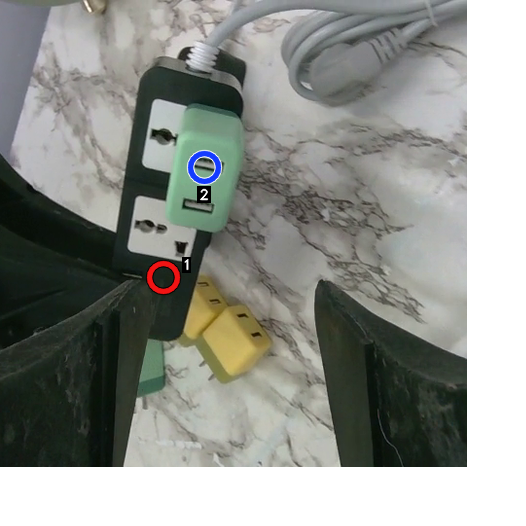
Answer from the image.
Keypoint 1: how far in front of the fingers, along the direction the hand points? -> 52 mm.
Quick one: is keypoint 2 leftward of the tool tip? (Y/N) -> Y.
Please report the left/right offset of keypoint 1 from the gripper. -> Left by 40 mm.
